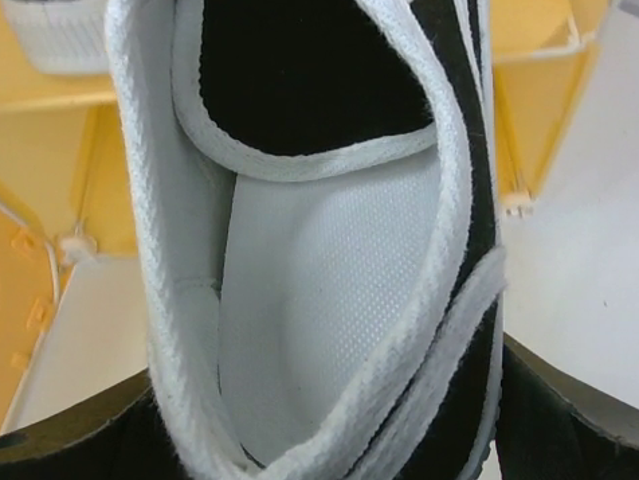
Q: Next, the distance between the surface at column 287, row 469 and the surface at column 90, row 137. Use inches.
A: About 18.3 inches.
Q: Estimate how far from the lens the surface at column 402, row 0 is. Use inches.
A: 3.5 inches, roughly.
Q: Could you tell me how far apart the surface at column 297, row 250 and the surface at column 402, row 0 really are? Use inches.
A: Around 2.1 inches, point to point.
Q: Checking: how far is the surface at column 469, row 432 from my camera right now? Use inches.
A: Its depth is about 3.5 inches.
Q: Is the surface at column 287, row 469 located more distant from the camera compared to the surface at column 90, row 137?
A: No.
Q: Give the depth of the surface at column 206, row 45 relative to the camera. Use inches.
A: Maybe 4.1 inches.
